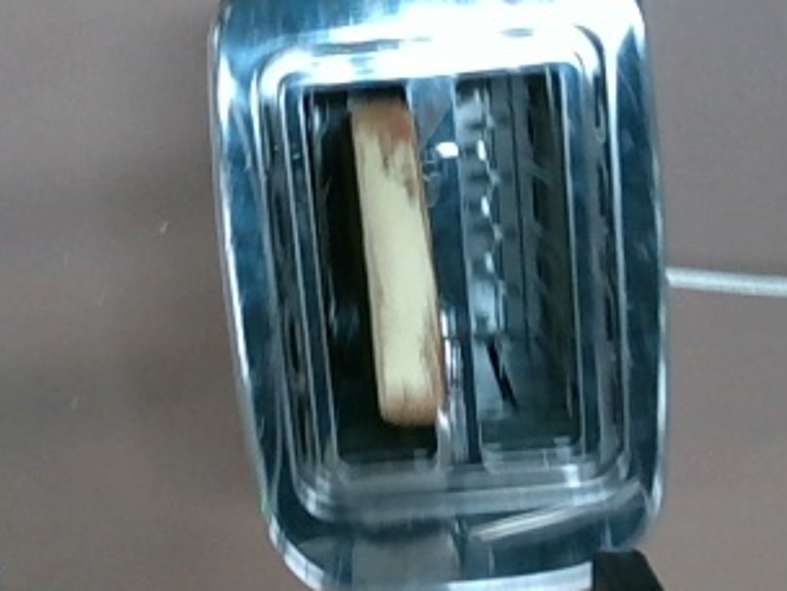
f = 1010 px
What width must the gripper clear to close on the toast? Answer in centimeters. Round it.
roughly 2 cm

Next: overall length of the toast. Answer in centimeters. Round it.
roughly 11 cm

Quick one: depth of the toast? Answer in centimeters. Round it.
roughly 32 cm

